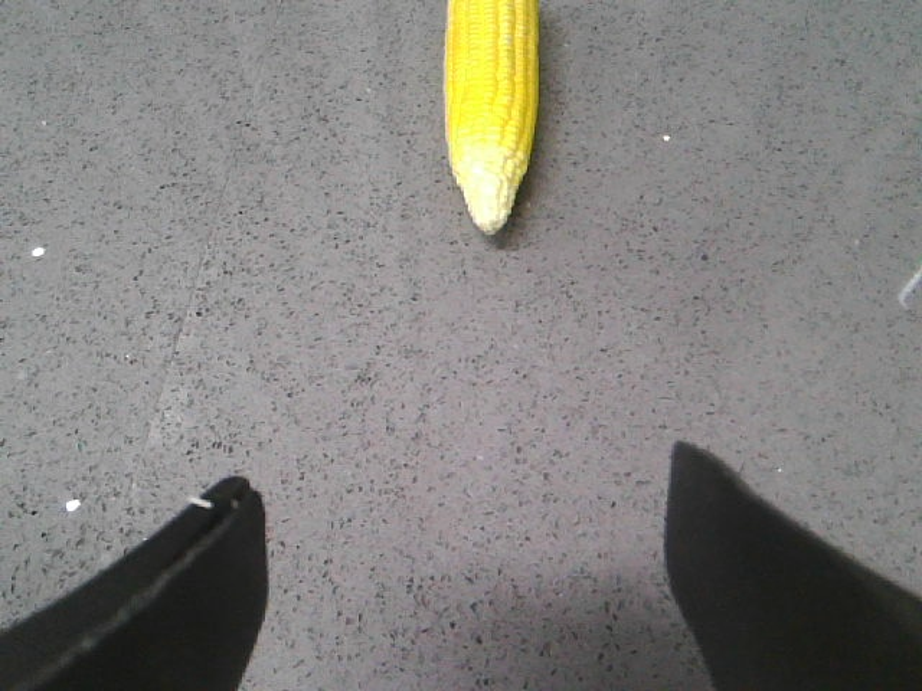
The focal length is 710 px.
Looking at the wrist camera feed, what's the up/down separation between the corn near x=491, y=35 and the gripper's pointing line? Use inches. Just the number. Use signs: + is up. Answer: +3
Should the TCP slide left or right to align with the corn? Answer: right
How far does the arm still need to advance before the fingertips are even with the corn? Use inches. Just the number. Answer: 11
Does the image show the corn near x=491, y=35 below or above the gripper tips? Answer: above
